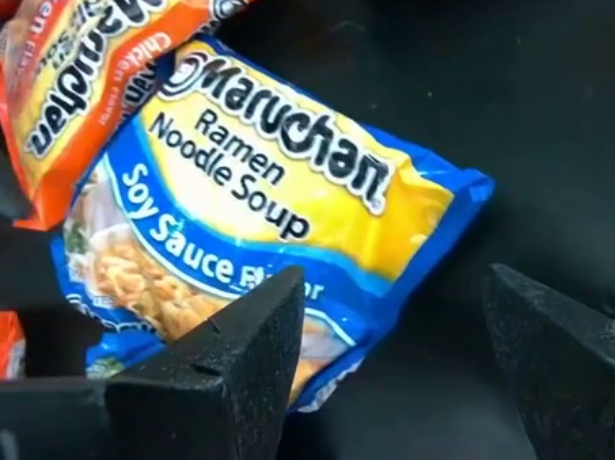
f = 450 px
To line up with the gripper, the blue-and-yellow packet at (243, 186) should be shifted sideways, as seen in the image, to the right.
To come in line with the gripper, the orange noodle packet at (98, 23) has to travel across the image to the right.
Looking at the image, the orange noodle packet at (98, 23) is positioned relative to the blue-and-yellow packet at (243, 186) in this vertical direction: up.
